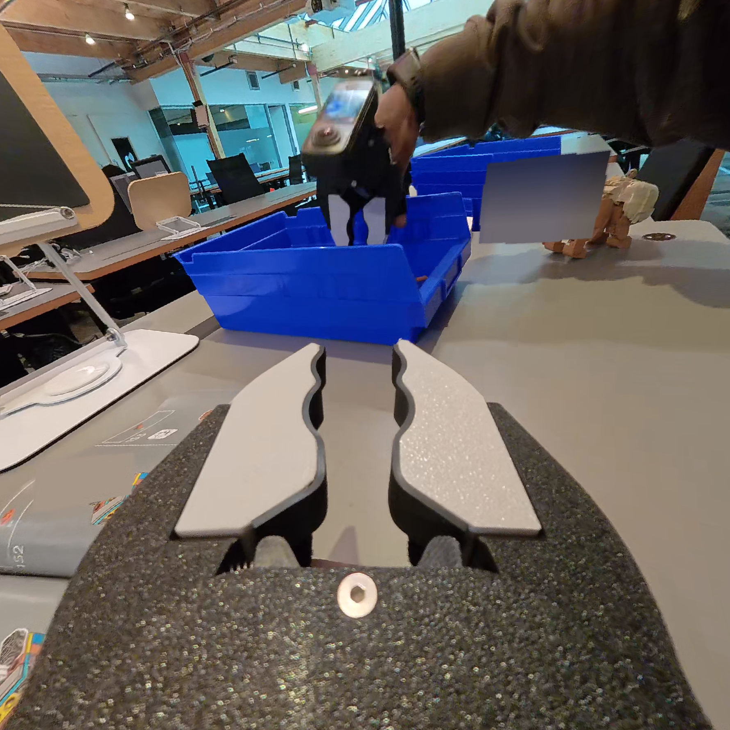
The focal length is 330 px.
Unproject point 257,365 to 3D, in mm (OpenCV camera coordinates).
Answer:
(-113, 1, 345)

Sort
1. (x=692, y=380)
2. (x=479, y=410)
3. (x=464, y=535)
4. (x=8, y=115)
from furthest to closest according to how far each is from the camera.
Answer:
(x=8, y=115)
(x=692, y=380)
(x=479, y=410)
(x=464, y=535)

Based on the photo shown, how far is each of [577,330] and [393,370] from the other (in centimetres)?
25.7

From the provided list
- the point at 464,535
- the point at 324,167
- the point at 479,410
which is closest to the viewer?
the point at 464,535

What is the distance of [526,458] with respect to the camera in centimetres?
7.7

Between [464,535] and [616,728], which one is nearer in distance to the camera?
[616,728]

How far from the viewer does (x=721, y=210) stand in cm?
272.7

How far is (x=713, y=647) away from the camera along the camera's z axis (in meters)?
0.122

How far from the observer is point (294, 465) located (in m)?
0.075

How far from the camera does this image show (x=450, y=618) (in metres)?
0.047

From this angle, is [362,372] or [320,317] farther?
[320,317]

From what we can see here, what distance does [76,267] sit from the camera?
4.826ft

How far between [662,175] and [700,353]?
2.870ft

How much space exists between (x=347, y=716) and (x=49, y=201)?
520 mm

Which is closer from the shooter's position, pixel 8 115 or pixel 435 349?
pixel 435 349

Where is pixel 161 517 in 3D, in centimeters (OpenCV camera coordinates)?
(-4.0, 3.0, 6.4)

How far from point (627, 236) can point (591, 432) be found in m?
0.364

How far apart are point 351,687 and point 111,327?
50.5 cm

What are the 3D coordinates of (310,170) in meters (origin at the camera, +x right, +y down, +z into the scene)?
(-0.047, -0.166, 0.286)

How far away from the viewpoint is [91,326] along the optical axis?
6.192ft

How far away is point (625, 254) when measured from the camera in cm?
42.4

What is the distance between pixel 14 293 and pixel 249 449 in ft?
6.790

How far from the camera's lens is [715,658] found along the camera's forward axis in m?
0.119
